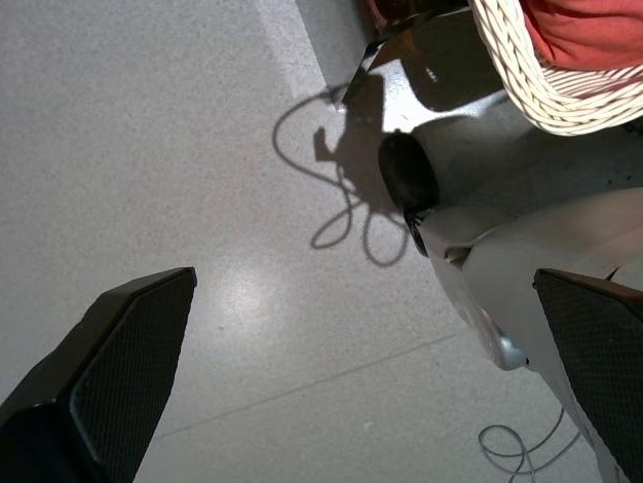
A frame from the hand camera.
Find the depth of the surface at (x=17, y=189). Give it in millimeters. 694
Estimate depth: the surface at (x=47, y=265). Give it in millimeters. 733
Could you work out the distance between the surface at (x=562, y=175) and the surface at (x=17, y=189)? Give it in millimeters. 877
